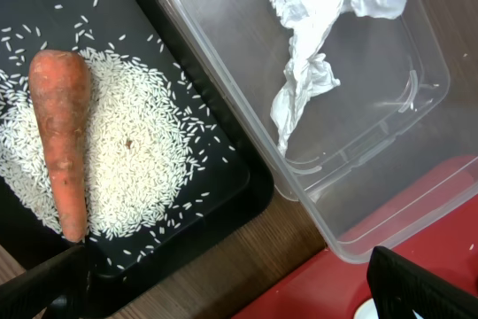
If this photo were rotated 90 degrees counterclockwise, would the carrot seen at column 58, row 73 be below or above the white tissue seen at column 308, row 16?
below
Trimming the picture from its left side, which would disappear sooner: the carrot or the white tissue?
the carrot
